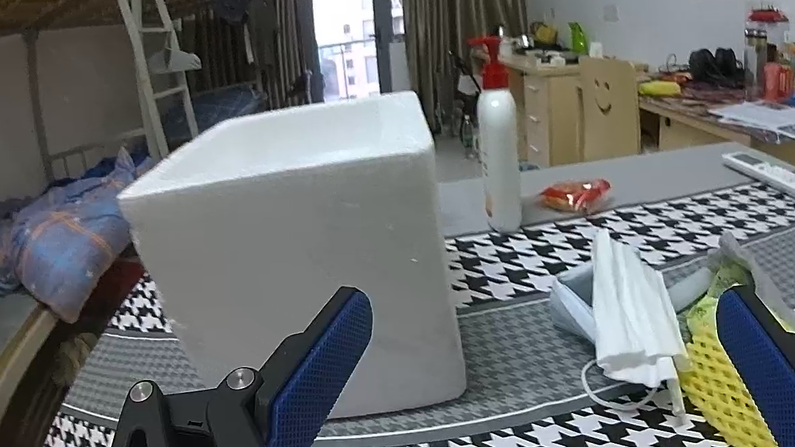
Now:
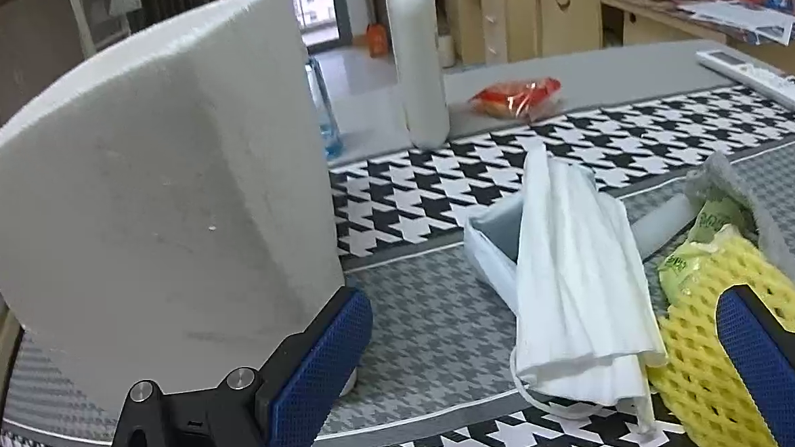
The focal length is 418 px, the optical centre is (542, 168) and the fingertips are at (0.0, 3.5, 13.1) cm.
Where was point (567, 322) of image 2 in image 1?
[628, 334]
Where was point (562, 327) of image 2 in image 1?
[625, 336]
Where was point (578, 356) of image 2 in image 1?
[635, 352]
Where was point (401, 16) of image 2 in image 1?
[493, 127]
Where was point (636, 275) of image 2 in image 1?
[670, 315]
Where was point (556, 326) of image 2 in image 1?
[621, 335]
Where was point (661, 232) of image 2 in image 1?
[689, 295]
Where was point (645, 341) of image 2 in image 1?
[677, 350]
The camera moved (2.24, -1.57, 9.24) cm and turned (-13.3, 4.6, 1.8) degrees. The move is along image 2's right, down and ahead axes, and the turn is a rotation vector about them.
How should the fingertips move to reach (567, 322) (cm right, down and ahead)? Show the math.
Match in image 1: (628, 334)
Lens distortion: too large to triangulate
Estimated depth ≈ 14.1 cm
Right of the camera ≈ 0.9 cm
Down from the camera ≈ 5.5 cm
Offset = (right, down, depth) − fingertips = (0.9, 5.5, 14.1) − (0.0, 3.5, 13.1) = (0.9, 2.0, 1.0) cm
Would the fingertips close on that exact spot? no
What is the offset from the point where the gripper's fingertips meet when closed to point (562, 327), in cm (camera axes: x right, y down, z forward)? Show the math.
Match in image 1: (625, 336)
Lens distortion: too large to triangulate
Estimated depth ≈ 13.8 cm
Right of the camera ≈ 0.7 cm
Down from the camera ≈ 5.5 cm
Offset = (right, down, depth) − fingertips = (0.7, 5.5, 13.8) − (0.0, 3.5, 13.1) = (0.7, 2.0, 0.7) cm
Would the fingertips close on that exact spot? no
